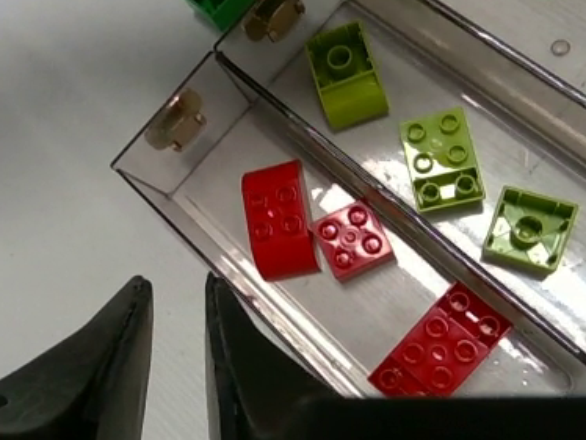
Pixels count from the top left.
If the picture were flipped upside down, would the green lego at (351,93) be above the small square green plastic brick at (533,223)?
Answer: No.
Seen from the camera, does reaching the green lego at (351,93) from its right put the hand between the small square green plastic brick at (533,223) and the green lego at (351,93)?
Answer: Yes.
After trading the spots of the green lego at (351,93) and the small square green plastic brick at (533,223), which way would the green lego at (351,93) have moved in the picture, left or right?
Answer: Right.
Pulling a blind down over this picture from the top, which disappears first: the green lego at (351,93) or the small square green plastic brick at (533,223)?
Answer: The green lego.
